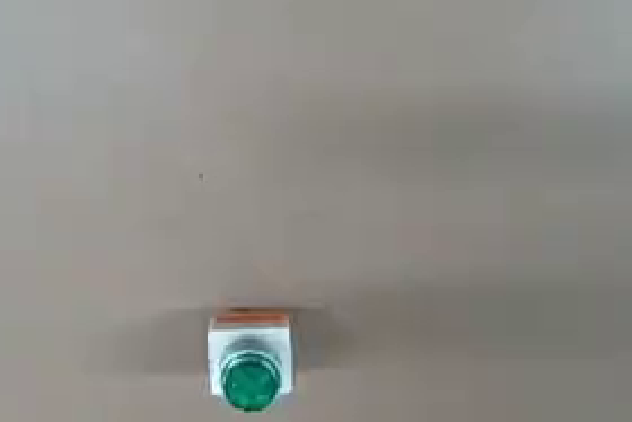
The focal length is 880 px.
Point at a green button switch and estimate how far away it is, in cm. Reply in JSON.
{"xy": [249, 373], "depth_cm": 37.0}
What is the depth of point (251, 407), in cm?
36.7
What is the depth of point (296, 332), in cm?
43.7
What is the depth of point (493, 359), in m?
0.440
